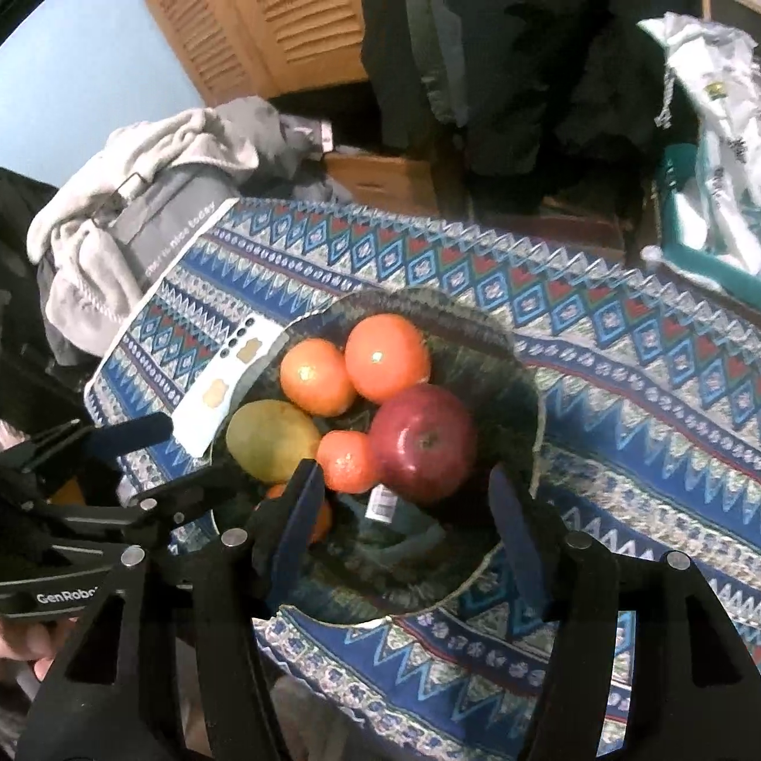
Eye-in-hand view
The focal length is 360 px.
Which is horizontally closer to the image's right edge, the red apple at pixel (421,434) or the yellow pear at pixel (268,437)? Answer: the red apple
If a tape measure were stretched from the red apple to the yellow pear, which way would it unroll in the image, right or left? Answer: left
